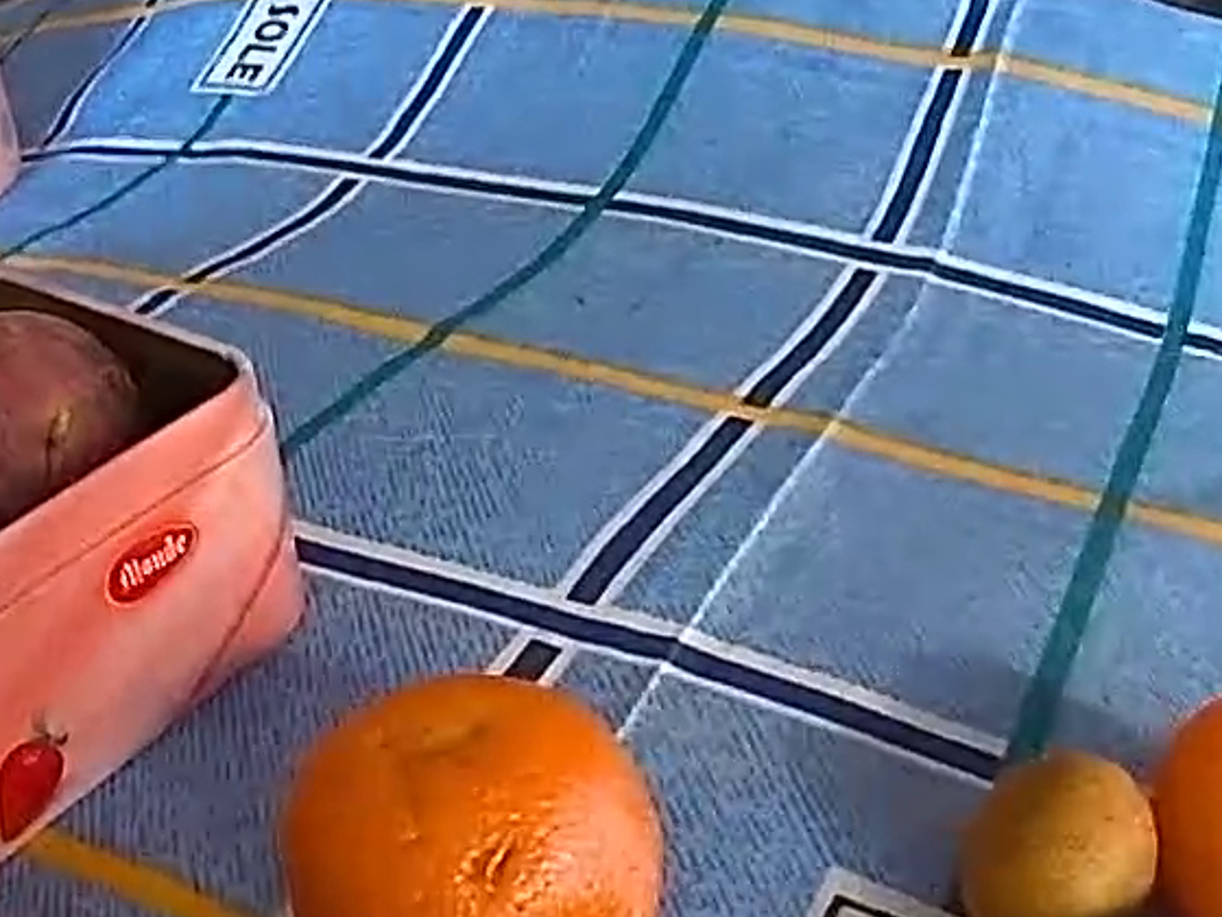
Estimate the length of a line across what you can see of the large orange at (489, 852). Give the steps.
Actual size ≈ 4.6 cm
Opposite edges: (282, 852), (662, 852)
Size in pixels = 662 - 282 = 380 px
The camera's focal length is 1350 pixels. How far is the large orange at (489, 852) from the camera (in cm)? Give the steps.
Depth = focal length · actual size / size in pixels = 1350 · 4.6 / 380 = 16.3 cm
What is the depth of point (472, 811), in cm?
15.2
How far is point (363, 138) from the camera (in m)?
0.394
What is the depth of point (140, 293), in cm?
33.7
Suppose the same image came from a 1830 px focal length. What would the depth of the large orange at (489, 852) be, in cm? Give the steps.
Depth = focal length · actual size / size in pixels = 1830 · 4.6 / 380 = 22.2 cm
